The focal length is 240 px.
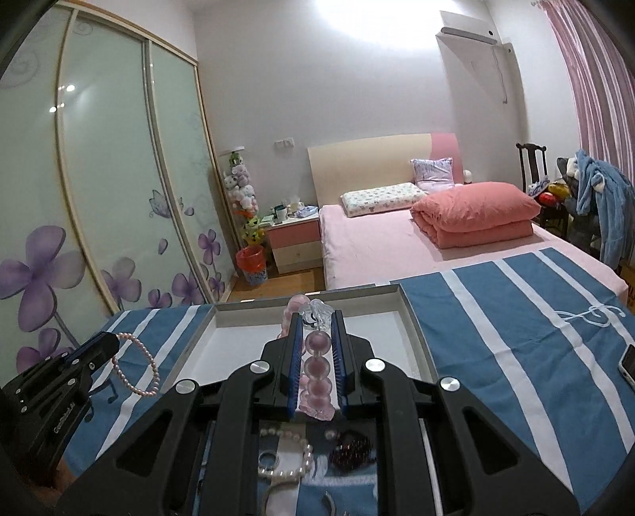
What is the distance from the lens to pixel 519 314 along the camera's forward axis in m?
0.27

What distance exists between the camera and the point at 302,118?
1.96 meters

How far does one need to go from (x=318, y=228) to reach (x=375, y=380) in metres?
1.95

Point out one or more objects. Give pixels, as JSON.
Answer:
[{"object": "pink crystal bead bracelet", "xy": [316, 365]}, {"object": "phone", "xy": [627, 369]}, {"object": "ring", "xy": [268, 461]}, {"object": "white pearl bracelet", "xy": [294, 457]}]

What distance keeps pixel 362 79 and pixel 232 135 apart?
132.3cm

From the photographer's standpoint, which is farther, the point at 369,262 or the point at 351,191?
the point at 351,191

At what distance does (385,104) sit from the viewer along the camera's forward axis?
1884 millimetres

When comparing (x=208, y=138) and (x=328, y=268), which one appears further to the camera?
(x=208, y=138)

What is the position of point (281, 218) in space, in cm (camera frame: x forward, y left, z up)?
(207.2, 30.7, 33.9)

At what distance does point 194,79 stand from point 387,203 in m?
2.13

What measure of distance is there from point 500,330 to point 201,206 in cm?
199.2

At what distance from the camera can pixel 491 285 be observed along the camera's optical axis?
350mm

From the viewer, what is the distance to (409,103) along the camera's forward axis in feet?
6.11

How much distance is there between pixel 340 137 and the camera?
2.03 metres

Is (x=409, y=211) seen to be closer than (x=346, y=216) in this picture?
Yes

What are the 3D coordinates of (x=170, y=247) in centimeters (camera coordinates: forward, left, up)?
(135.4, 92.8, 6.7)

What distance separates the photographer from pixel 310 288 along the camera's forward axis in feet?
6.20

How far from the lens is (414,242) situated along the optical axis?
1267mm
